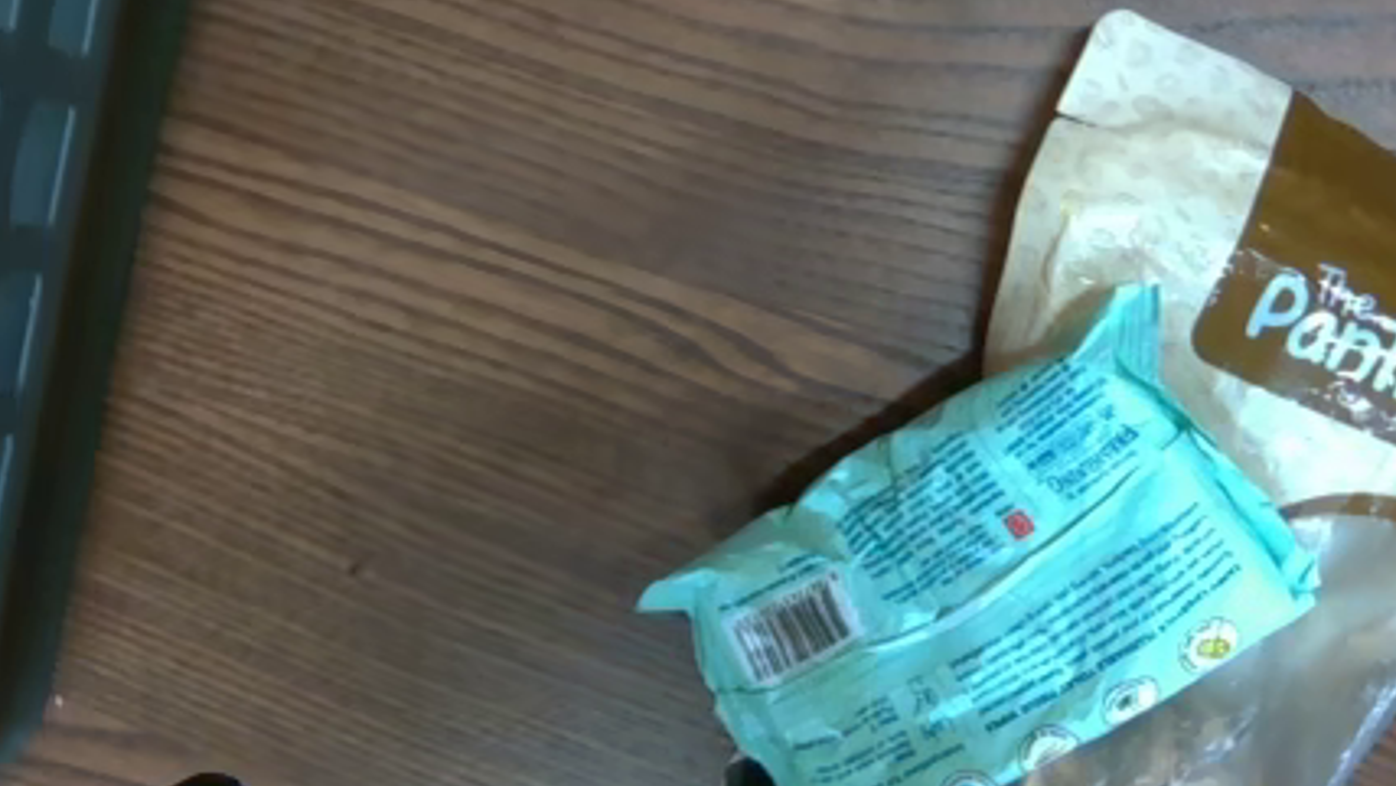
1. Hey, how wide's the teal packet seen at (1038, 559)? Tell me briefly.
About 73 mm, judging by the image.
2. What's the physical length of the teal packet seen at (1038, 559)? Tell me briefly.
close to 115 mm
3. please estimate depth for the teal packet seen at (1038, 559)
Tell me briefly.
Roughly 214 mm from the viewpoint.
